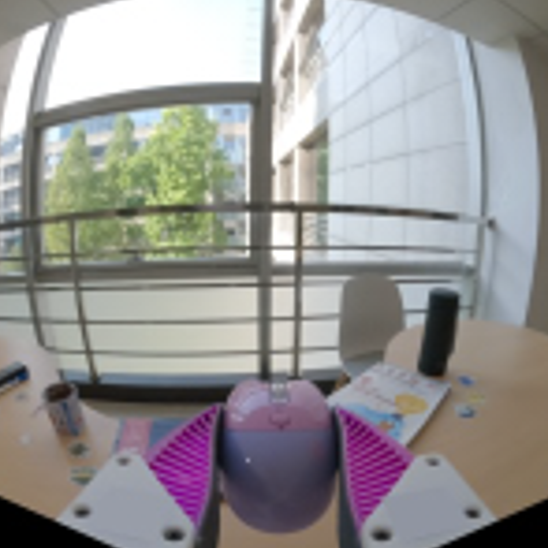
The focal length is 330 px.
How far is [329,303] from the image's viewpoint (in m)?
1.917

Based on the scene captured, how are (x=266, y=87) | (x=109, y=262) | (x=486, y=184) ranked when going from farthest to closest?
(x=486, y=184)
(x=109, y=262)
(x=266, y=87)

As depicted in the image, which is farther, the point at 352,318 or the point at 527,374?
the point at 352,318

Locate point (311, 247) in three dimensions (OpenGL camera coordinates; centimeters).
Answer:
(20.4, 14.5, -178.2)

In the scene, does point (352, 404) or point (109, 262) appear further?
point (109, 262)

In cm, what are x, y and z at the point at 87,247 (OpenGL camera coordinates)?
(-109.4, 16.5, -169.2)

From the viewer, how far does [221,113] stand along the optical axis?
1.694 metres

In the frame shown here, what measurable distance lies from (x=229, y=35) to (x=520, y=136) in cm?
192.1

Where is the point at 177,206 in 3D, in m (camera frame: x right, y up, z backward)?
(-0.512, 0.359, -1.655)

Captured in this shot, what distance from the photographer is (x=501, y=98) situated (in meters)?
1.566

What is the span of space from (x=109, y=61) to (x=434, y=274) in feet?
8.360

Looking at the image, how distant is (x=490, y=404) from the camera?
1.864 ft

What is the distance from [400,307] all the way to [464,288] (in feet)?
3.054

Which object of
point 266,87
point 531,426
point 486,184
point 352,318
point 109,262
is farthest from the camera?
point 486,184

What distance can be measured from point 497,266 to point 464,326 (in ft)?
3.877

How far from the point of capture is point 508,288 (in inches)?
68.67

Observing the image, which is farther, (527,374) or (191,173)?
(191,173)

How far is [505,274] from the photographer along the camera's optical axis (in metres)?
1.777

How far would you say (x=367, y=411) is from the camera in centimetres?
58.2

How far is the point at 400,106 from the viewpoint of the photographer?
235.0 cm

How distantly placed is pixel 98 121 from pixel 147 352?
1.450 m

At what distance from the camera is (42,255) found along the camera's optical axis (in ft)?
5.525

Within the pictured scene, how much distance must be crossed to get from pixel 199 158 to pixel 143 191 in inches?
14.43
